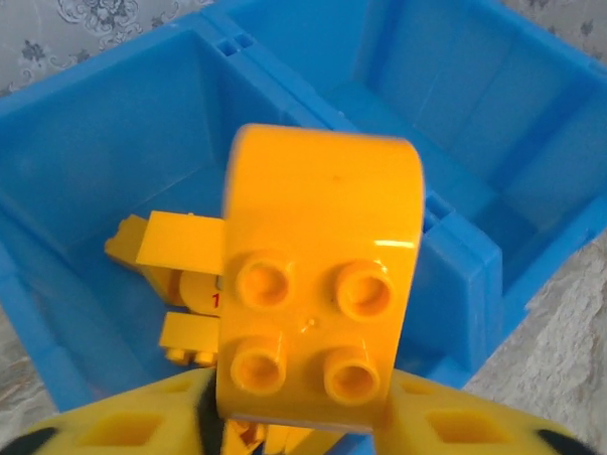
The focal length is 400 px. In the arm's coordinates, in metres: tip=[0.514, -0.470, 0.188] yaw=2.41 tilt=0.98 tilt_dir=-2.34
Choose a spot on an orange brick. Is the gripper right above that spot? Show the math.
Orange brick: at (320, 252)
Going straight down, the gripper lands at: (295, 390)
Gap right in the picture ≈ 0.002 m
Gap up in the picture ≈ 0.015 m
Picture right, in the arm's axes = (cos(yaw), sin(yaw)) = (cos(2.41), sin(2.41)) = (-0.744, 0.668)
Picture up, in the arm's axes = (-sin(yaw), cos(yaw)) = (-0.668, -0.744)
Move = gap right × picture right + gap up × picture up = 0.002 × (-0.744, 0.668) + 0.015 × (-0.668, -0.744) = (-0.012, -0.010) m
New position = tip + move = (0.514, -0.470) + (-0.012, -0.010) = (0.502, -0.480) m
Length of the move = √((-0.012)² + (-0.010)²) = 0.016 m
Lined up (within 0.02 m)? 0.016 < 0.02, so yes
